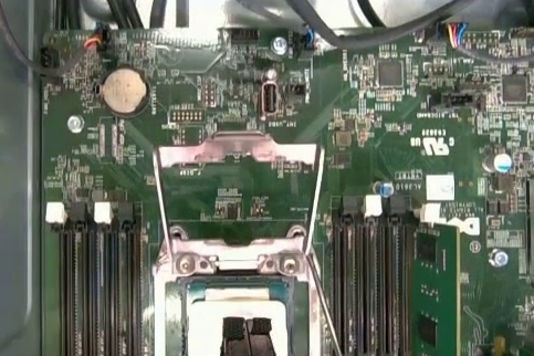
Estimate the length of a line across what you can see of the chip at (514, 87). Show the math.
Real size ≈ 1.3 cm
Edges: (514, 74), (514, 102)
Size in the image = 102 - 74 = 28 px
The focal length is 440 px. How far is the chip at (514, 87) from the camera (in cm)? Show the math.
Depth = focal length * real size / size in the image = 440 * 1.3 / 28 = 20.4 cm
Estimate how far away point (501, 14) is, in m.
0.212
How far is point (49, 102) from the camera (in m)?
0.203
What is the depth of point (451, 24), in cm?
18.6
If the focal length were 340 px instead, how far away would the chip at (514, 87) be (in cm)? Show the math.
Depth = focal length * real size / size in the image = 340 * 1.3 / 28 = 15.8 cm
